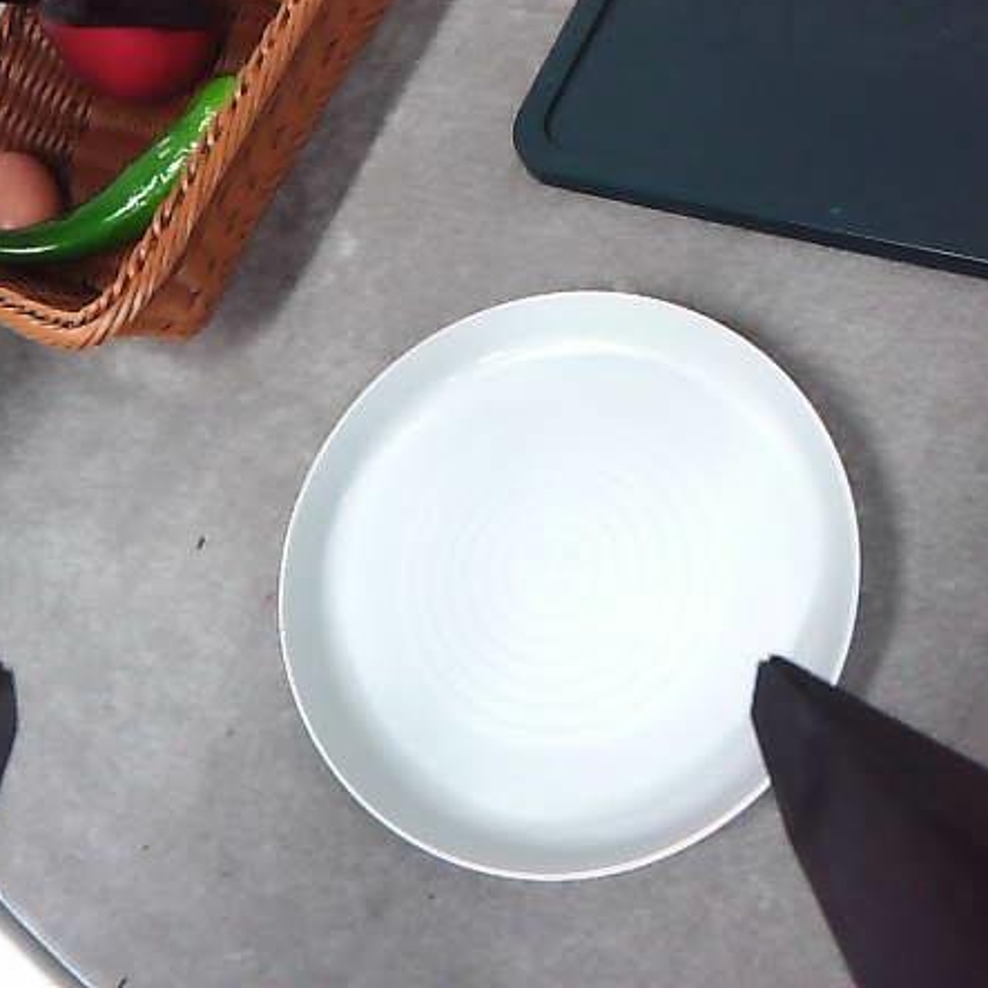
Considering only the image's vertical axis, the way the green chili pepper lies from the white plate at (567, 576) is up.
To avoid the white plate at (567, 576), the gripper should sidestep left.
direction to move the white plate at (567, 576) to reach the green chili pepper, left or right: left
